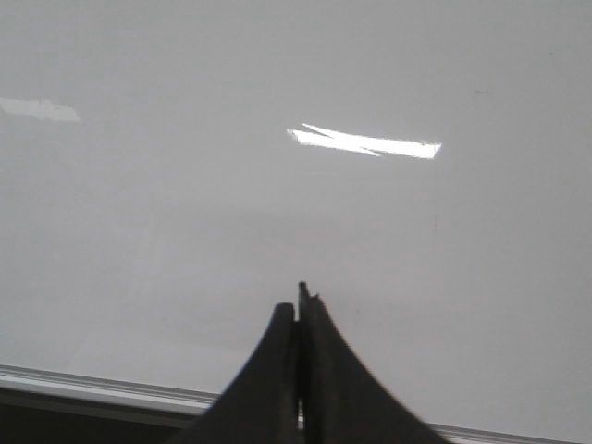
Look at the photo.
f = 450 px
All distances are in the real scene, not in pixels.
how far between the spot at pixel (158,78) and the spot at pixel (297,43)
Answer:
A straight line from the spot at pixel (158,78) to the spot at pixel (297,43) would be 105 millimeters long.
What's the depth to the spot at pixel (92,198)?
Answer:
The spot at pixel (92,198) is at a depth of 346 millimeters.
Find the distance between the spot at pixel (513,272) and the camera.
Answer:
The image puts the spot at pixel (513,272) at a depth of 333 millimeters.
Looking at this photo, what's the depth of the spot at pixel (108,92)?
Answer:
The spot at pixel (108,92) lies at roughly 340 millimeters from the camera.
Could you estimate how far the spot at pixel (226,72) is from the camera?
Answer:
The spot at pixel (226,72) has a depth from the camera of 334 millimeters.
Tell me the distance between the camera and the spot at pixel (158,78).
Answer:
The camera sees the spot at pixel (158,78) at a depth of 337 millimeters.
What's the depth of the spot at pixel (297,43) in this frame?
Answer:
The estimated depth of the spot at pixel (297,43) from the camera is 329 millimeters.
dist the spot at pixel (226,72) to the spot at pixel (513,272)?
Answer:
The distance from the spot at pixel (226,72) to the spot at pixel (513,272) is 255 millimeters.
